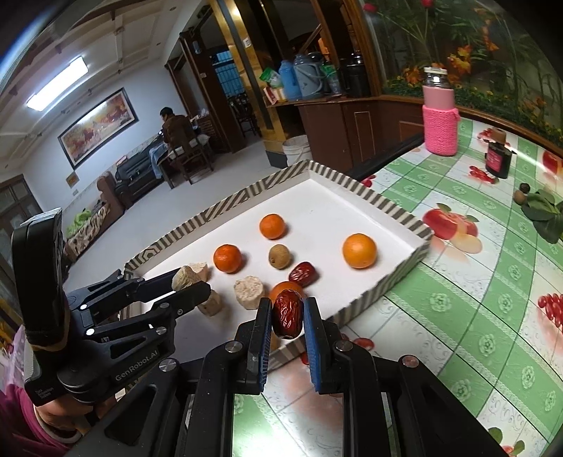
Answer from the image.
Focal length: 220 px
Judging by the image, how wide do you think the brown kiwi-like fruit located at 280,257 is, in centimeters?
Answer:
Close to 2.4 cm.
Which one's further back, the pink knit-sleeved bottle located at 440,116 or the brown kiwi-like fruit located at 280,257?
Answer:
The pink knit-sleeved bottle sits farther back.
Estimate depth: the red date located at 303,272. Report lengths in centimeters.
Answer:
It's 20.3 cm away.
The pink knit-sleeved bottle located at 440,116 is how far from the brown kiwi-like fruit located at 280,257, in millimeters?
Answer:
That's roughly 401 mm.
